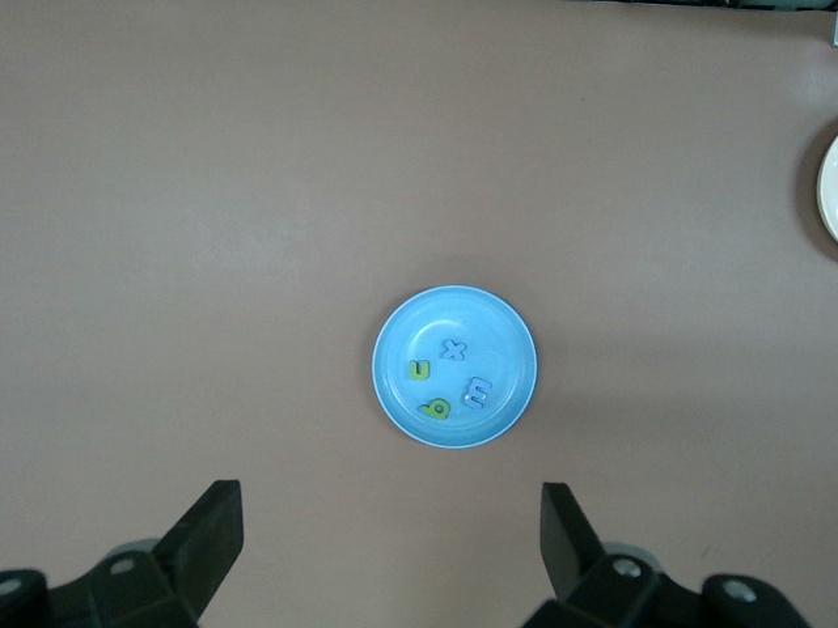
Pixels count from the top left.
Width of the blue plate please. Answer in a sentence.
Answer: The real-world width of the blue plate is close to 20.0 cm.
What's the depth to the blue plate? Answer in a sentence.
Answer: The blue plate sits 63.8 cm from the camera.
